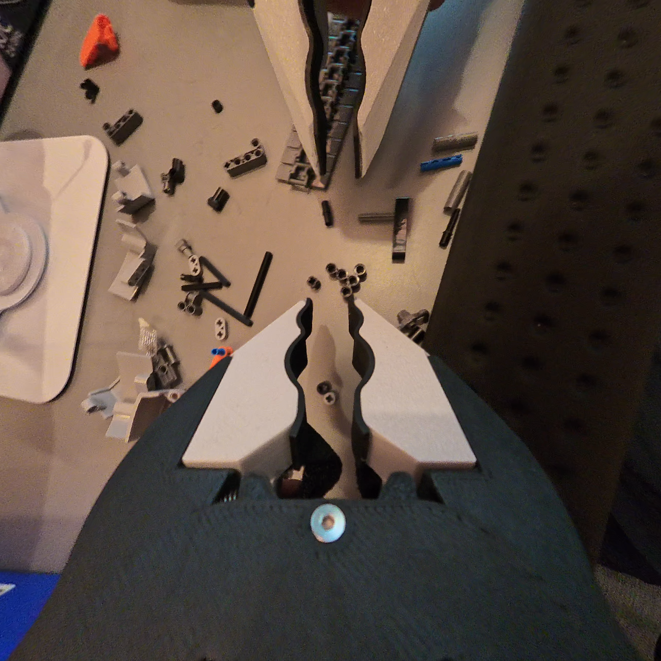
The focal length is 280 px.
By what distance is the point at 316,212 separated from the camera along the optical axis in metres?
0.190

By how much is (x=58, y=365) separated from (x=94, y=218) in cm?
12.1

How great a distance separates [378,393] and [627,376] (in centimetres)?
13.0

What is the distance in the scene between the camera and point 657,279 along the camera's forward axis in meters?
0.127

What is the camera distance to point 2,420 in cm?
23.1

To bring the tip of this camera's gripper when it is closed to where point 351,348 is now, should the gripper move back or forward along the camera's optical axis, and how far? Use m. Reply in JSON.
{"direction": "forward", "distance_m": 0.024}

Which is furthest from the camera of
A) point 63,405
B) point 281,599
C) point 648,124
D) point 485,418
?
point 63,405

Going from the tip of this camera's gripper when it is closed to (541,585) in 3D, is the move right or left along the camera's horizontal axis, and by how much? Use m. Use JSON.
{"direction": "right", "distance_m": 0.032}

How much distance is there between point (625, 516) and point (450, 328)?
10.76 inches

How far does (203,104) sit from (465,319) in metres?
0.253

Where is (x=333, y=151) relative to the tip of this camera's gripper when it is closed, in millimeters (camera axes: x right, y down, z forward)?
(2, -106, 37)

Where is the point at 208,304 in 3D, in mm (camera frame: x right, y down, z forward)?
(-88, -19, 201)

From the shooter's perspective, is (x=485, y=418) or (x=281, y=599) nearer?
(x=281, y=599)

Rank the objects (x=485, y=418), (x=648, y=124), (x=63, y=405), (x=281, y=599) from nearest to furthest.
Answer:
(x=281, y=599) < (x=485, y=418) < (x=648, y=124) < (x=63, y=405)

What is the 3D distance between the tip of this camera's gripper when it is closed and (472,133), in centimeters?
13.3

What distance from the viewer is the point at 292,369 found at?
0.327 ft

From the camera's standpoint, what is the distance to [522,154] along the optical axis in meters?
0.145

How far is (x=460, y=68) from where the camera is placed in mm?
177

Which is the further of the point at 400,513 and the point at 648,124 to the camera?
the point at 648,124

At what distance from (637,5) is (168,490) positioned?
11.16 inches

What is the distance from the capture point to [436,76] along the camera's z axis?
0.590 feet

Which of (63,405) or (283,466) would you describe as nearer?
(283,466)

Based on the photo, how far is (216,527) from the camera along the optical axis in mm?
49

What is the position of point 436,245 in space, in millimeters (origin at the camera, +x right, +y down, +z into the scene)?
(65, -52, 170)

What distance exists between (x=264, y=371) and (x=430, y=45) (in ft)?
0.782

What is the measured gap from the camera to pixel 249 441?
6.7 cm

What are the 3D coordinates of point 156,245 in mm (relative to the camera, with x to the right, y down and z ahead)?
(-135, -66, 215)
